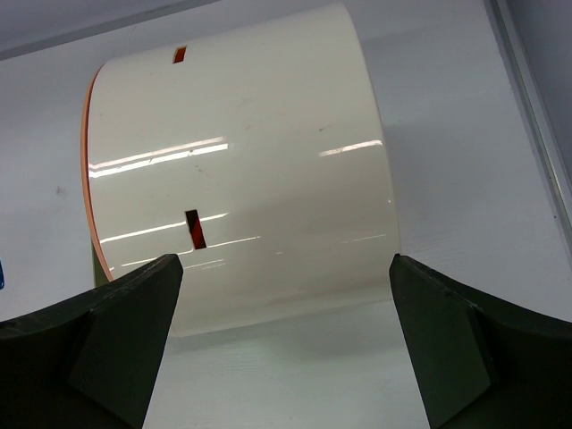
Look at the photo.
For this photo, is point (297, 127) or point (174, 407) closer to the camera?
Options: point (174, 407) | point (297, 127)
point (297, 127)

For this photo, is point (382, 366) or point (475, 413) closer to the camera?
Options: point (382, 366) | point (475, 413)
point (475, 413)

What depth would a depth sensor at the camera report for point (36, 251)?
Options: 48.7 centimeters | 25.2 centimeters
48.7 centimeters

Which is nearest the camera out of point (22, 238) and point (333, 387)?
Options: point (22, 238) | point (333, 387)
point (333, 387)

